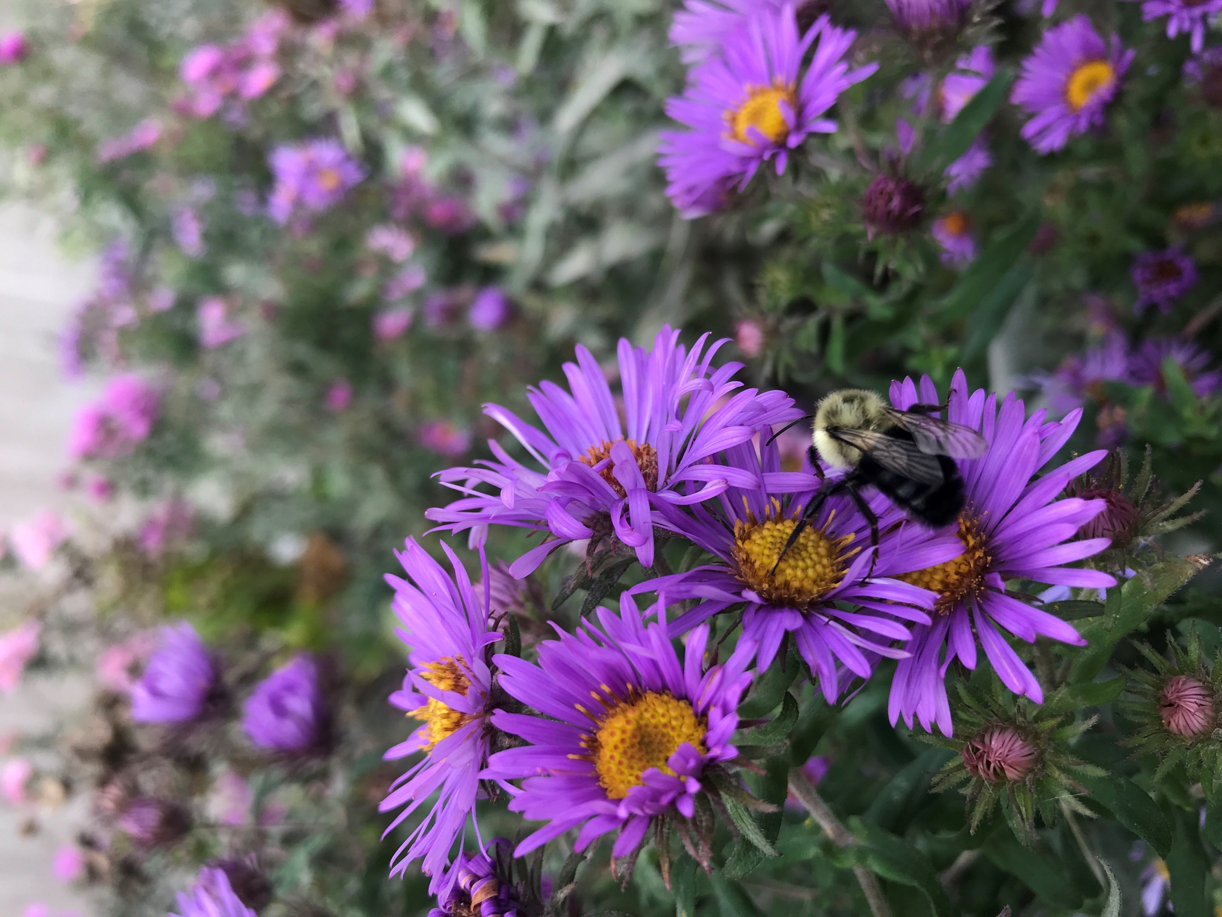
At its longest, the purple aster flower at x=612, y=451 measures roughly 1.4 in.
Of the bumblebee and the blurred purple flower at x=1068, y=83, the one nearer the lens is the bumblebee.
The camera depth at the purple aster flower at x=612, y=451 is 3.7 in.
In reality, the yellow disc floret at x=797, y=562 is 0.4 in wide.
